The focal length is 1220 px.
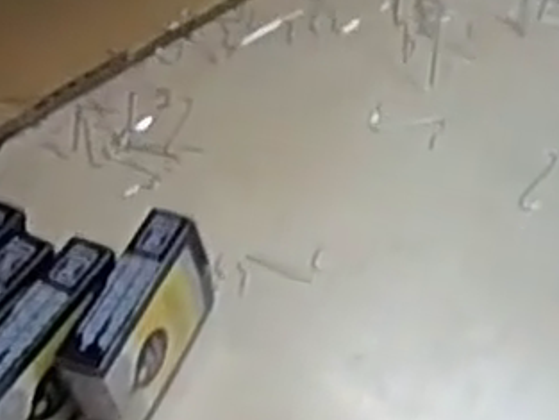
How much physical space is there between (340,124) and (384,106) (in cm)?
2.3

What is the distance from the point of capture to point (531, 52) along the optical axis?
588mm

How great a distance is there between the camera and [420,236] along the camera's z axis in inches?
20.93

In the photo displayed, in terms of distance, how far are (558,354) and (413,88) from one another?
15.7 cm

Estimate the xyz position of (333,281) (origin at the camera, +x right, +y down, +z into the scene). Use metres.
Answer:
(0.023, 0.030, 0.524)

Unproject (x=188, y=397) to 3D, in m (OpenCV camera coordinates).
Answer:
(-0.035, 0.074, 0.494)

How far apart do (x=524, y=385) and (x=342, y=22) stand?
22.0 cm

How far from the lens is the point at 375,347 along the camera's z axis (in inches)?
19.70

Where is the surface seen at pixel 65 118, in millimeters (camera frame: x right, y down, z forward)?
(-98, -43, 583)

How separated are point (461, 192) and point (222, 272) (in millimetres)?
112

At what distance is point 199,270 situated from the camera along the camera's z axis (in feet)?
1.610

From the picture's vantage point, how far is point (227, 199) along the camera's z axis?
559 mm

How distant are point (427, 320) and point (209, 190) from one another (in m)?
0.123

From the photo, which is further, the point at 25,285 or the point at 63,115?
the point at 63,115

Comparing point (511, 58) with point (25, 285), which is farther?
point (511, 58)

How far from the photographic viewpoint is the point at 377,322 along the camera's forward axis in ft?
1.665

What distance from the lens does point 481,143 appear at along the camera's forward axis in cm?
55.7

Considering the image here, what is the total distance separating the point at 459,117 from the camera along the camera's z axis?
569 mm

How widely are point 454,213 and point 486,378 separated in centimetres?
8.3

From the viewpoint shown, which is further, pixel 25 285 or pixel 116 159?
pixel 116 159

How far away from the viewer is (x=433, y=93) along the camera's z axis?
0.579 meters
